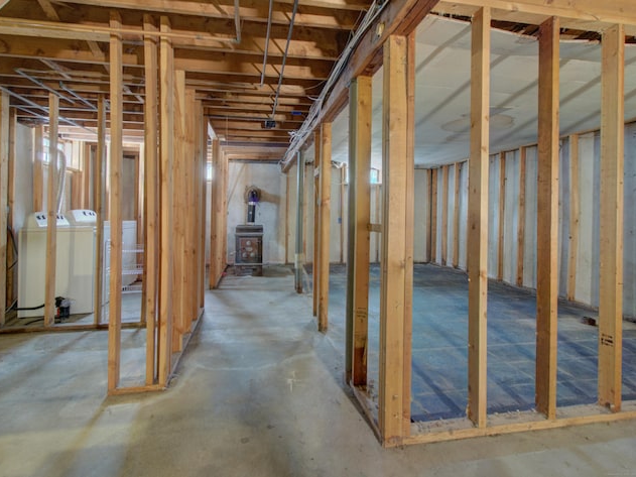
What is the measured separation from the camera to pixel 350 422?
1.86 meters

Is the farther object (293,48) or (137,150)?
(137,150)

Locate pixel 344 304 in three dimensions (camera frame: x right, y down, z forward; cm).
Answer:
(35, 86, 438)

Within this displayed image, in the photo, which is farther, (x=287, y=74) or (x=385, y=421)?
(x=287, y=74)

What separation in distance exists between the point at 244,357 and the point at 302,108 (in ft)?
8.91

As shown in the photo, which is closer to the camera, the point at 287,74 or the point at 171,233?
the point at 171,233

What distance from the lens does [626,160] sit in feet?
12.9

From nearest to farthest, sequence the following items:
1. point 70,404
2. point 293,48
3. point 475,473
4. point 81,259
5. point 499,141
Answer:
point 475,473, point 70,404, point 293,48, point 81,259, point 499,141

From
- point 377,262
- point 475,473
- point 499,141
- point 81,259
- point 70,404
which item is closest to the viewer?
point 475,473

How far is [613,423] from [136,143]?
6.44 meters

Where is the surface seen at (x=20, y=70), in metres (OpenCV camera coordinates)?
(-2.38, -1.35, 2.65)

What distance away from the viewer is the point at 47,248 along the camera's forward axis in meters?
3.28

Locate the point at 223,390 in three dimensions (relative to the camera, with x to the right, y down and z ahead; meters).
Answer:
(-0.62, 1.00, 2.18)

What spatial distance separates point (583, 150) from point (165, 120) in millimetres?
5127

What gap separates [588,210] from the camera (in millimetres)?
4435

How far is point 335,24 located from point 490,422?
248 centimetres

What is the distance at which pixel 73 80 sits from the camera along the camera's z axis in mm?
2849

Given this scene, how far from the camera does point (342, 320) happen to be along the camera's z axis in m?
3.72

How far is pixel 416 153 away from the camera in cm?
649

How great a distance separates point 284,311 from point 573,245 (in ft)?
13.1

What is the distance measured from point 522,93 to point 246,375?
11.4 ft

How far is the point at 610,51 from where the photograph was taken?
1783 millimetres

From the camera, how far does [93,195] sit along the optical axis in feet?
18.7
